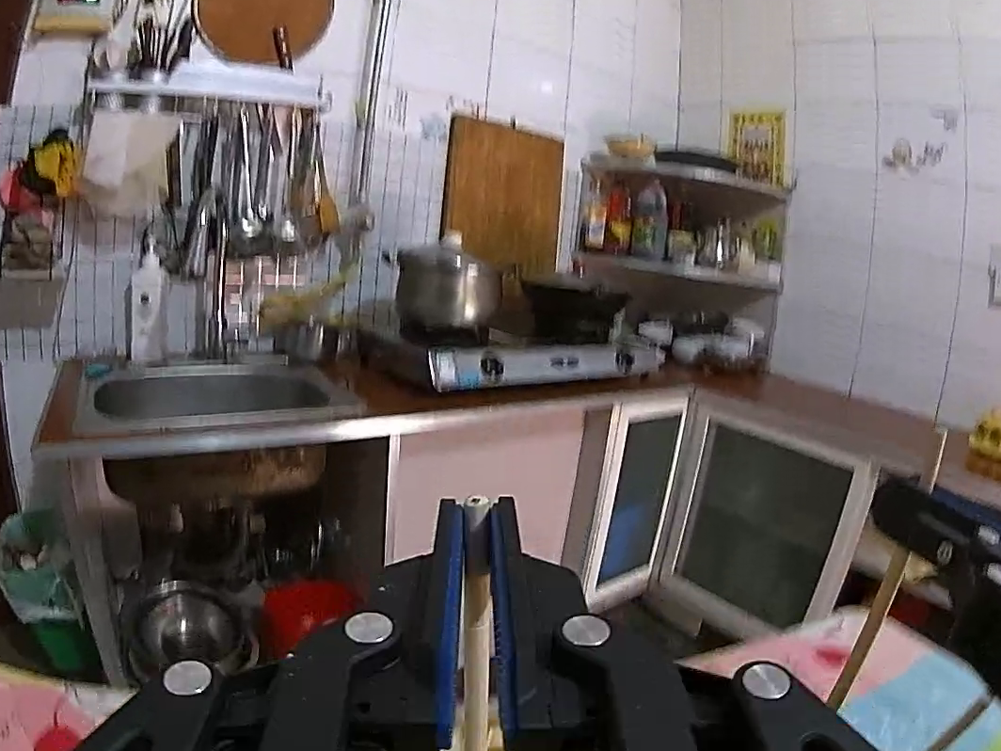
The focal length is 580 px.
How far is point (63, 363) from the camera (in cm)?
107.8
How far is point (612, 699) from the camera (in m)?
0.07
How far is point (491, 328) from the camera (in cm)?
149.4
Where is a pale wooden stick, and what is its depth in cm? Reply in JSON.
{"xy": [880, 605], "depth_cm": 14.7}
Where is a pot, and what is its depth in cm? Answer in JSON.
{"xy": [446, 286], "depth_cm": 124.6}
